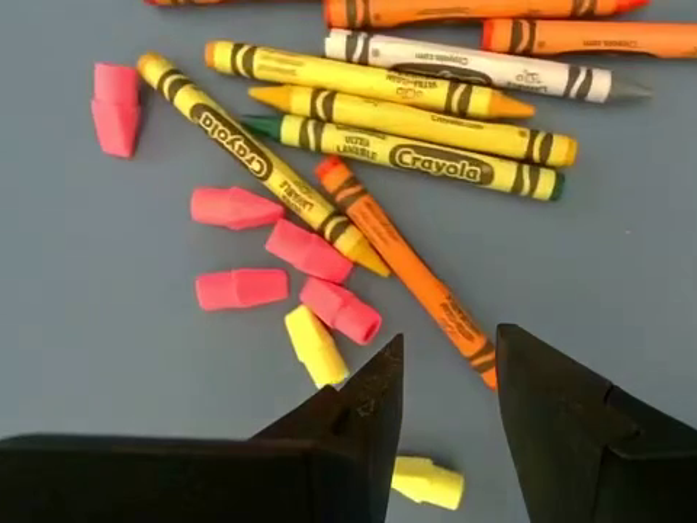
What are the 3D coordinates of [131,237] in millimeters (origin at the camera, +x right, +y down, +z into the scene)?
(-66, -7, 151)

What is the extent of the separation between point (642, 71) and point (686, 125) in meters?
0.020

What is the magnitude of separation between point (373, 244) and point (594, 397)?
0.079m

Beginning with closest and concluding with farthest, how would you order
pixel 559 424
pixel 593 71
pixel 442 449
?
pixel 559 424 < pixel 593 71 < pixel 442 449

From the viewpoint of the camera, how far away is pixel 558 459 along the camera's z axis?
68mm

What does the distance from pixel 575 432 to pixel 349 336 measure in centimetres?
8.0

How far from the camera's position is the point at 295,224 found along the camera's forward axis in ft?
0.461

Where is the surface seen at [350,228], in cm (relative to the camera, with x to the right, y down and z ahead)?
(0.1, -0.9, 13.4)

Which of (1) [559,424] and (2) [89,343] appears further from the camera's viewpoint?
(2) [89,343]

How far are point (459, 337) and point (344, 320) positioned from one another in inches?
1.33

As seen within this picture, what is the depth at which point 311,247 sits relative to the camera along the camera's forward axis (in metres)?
0.135

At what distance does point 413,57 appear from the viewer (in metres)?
0.129

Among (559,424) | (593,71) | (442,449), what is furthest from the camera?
(442,449)

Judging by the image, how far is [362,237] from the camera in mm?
134

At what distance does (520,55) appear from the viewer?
0.424 feet

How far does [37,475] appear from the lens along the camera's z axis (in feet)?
0.125

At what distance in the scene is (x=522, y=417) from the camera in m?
0.083

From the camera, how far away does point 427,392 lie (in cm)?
14.2

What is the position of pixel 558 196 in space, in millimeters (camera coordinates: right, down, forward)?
(59, -18, 127)

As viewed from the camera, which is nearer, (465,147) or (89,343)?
(465,147)

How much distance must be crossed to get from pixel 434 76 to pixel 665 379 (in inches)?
4.49

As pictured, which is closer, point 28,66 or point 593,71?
point 593,71

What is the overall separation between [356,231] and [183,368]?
0.070 metres
